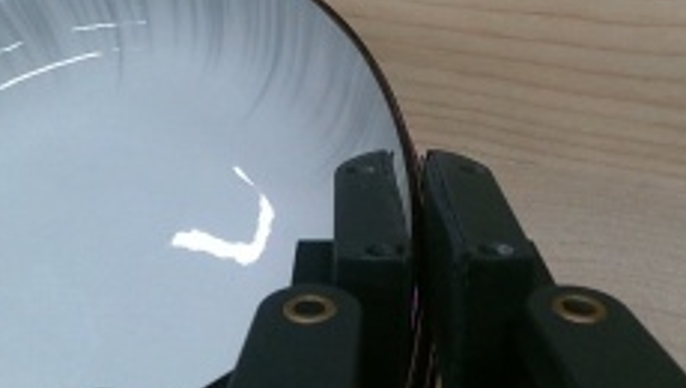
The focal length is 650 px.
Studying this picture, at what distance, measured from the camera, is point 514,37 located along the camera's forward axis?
180 mm

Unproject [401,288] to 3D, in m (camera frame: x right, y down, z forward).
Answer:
(0.007, 0.011, 0.075)

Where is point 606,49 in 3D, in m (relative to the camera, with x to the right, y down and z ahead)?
(0.070, -0.039, 0.170)

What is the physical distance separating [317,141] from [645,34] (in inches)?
3.69

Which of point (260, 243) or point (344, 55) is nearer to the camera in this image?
point (344, 55)

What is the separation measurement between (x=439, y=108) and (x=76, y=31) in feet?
0.338

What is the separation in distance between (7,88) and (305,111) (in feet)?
0.311

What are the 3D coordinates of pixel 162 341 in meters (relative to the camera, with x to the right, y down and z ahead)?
(-0.043, 0.035, 0.158)

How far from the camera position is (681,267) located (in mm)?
141

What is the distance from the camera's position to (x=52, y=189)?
0.600 ft

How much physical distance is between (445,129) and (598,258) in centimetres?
5.1

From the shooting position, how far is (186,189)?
171mm

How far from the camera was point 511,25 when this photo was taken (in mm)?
182

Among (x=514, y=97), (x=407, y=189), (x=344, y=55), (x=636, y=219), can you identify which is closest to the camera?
(x=407, y=189)

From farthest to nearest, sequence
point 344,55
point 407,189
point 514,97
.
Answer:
1. point 514,97
2. point 344,55
3. point 407,189

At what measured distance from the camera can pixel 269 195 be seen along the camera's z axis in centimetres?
16.1

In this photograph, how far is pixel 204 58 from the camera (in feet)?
0.555

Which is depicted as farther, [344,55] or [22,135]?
[22,135]

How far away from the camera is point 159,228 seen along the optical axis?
0.170 m

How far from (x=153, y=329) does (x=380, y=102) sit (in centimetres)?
8.7

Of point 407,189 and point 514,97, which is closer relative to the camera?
point 407,189

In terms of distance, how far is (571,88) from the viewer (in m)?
0.168
